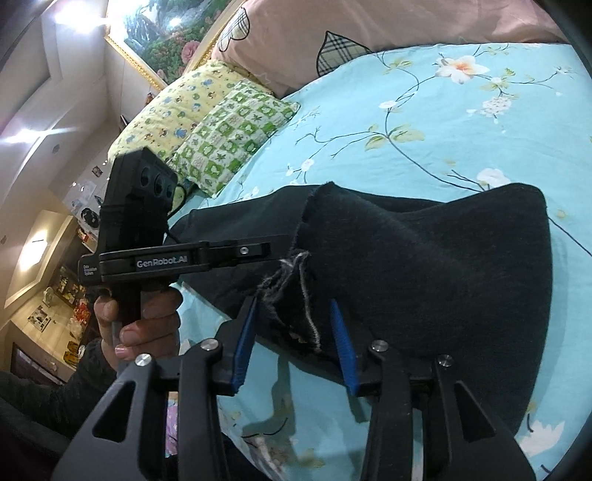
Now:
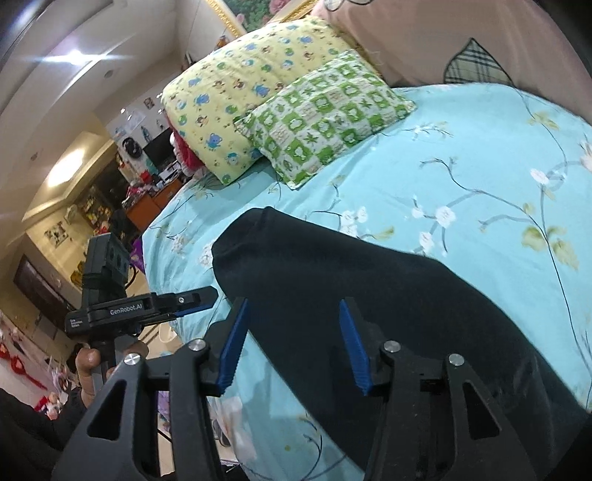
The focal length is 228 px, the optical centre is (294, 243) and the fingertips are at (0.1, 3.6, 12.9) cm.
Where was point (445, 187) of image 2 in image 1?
[310, 148]
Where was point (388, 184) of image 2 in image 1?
[273, 165]
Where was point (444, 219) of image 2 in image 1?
[306, 167]
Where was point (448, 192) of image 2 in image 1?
[311, 150]
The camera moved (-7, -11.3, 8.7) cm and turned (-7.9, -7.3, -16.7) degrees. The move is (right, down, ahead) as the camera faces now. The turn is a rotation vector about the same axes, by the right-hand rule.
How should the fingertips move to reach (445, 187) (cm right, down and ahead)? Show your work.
In image 1: (310, 148)
Lens distortion: too large to triangulate
Depth ≈ 23.2 cm
Right of the camera ≈ 18.8 cm
Down from the camera ≈ -7.1 cm
From the fingertips = (right, down, depth) - fingertips = (18.8, -7.1, 23.2) - (0.1, 3.6, 12.9) = (18.7, -10.7, 10.3) cm
Between the fingers? no
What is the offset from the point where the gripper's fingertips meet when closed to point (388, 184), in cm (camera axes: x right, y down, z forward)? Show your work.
In image 1: (273, 165)
Lens distortion: too large to triangulate
Depth ≈ 29.2 cm
Right of the camera ≈ 13.1 cm
Down from the camera ≈ -8.4 cm
From the fingertips = (right, down, depth) - fingertips = (13.1, -8.4, 29.2) - (0.1, 3.6, 12.9) = (13.0, -12.0, 16.3) cm
Between the fingers? no
